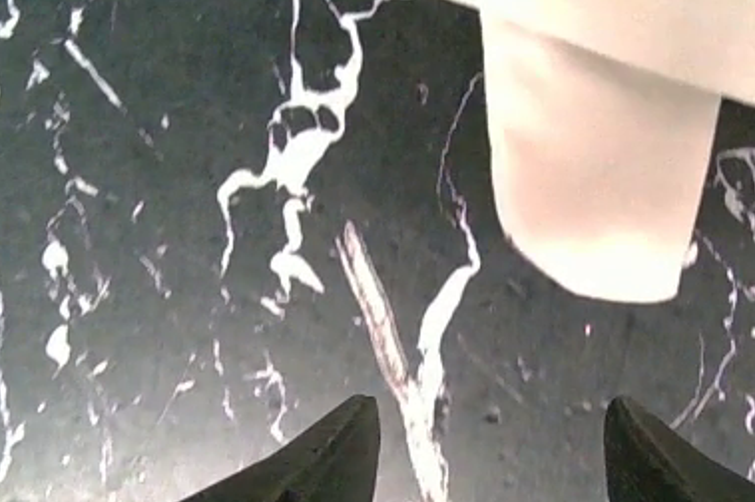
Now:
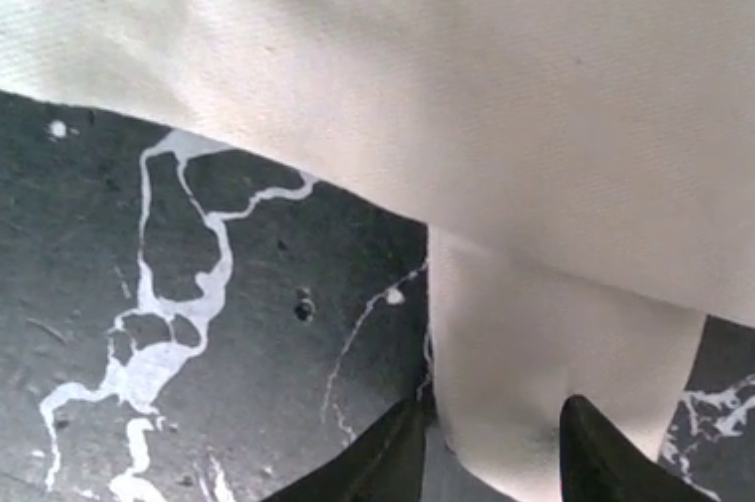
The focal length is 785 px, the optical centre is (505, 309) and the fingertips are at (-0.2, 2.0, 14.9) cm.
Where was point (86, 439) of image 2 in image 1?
[253, 221]
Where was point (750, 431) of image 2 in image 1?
out of view
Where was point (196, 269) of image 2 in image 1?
[334, 64]
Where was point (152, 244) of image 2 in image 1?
[301, 45]
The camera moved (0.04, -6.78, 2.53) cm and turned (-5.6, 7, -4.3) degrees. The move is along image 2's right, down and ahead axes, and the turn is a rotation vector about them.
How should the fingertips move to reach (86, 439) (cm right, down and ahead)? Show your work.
Same point in image 1: (253, 221)
Lens distortion: small
With the camera's turn undone = (253, 221) rotated by (5.6, -7, 4.3) degrees = (148, 112)
Parallax in y = 112 - 439 = -327 px
Pixels from centre = 112 - 309 = -197 px
Depth = (focal length · move down - pixels from centre · move ahead) / parallax = (785 · (-6.78) - (-197) · 2.53) / (-327) = (-5322.3 - (-498.41)) / (-327) = -4823.89 / (-327) = 14.8 cm
Right of the camera = (x - centre x) · depth / focal length = (86 - 505) · 14.8 / 785 = -7.9 cm
Down from the camera = (y - centre y) · depth / focal length = (439 - 309) · 14.8 / 785 = 2.5 cm
Offset = (right, down, depth) - fingertips = (-7.9, 2.5, 14.8) - (-0.2, 2.0, 14.9) = (-7.7, 0.5, -0.1) cm
Would closing now pinch that exact spot? no
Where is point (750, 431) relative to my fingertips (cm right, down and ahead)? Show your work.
Same point in image 1: out of view, so can't triangulate
Depth ≈ 16.1 cm
Right of the camera = (x - centre x) · depth / focal length = (750 - 505) · 16.1 / 785 = 5.0 cm
Down from the camera = (y - centre y) · depth / focal length = (431 - 309) · 16.1 / 785 = 2.5 cm
Offset = (right, down, depth) - fingertips = (5.0, 2.5, 16.1) - (-0.2, 2.0, 14.9) = (5.2, 0.5, 1.2) cm
Would closing now pinch that exact spot? no
